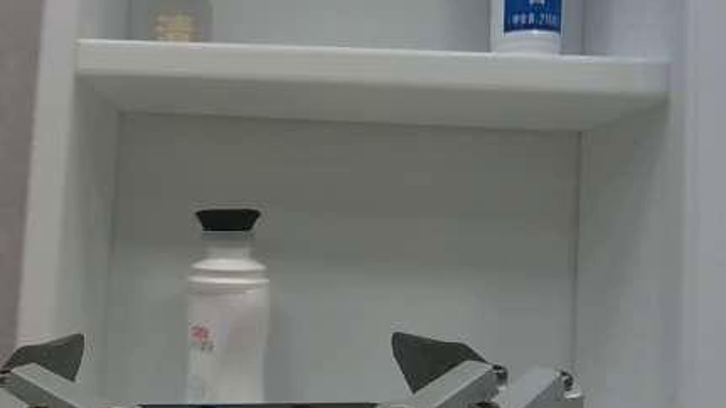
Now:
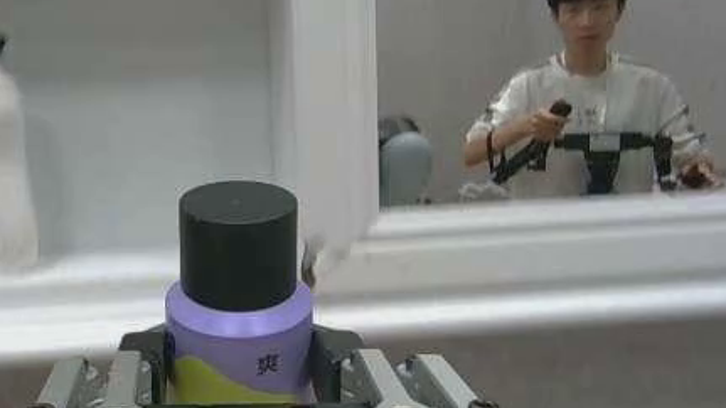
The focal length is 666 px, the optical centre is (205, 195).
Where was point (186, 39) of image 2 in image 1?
[463, 223]
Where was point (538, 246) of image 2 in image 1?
out of view
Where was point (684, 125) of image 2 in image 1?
out of view
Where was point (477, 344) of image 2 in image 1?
out of view
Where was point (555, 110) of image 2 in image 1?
out of view
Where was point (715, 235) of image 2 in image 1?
out of view
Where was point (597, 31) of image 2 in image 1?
out of view
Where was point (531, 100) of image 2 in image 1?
out of view
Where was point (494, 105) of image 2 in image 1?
out of view
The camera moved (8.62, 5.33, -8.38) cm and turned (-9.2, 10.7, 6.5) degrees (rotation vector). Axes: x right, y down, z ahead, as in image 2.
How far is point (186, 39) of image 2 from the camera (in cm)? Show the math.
Same point in image 1: (463, 223)
Lens distortion: small
With the camera's turn undone = (463, 223) rotated by (9.2, -10.7, -6.5) degrees = (325, 96)
Shift in x = 325 - 186 = 139 px
Pixels from centre = 325 - 205 = 120 px
Depth = (focal length · move right - pixels from centre · move ahead) / shift = (666 · 8.62 - 120 · (-8.38)) / 139 = (5740.92 - (-1005.6)) / 139 = 6746.52 / 139 = 48.5 cm
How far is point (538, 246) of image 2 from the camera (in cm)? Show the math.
Same point in image 1: out of view, so can't triangulate
Depth by eye ≈ 38.9 cm
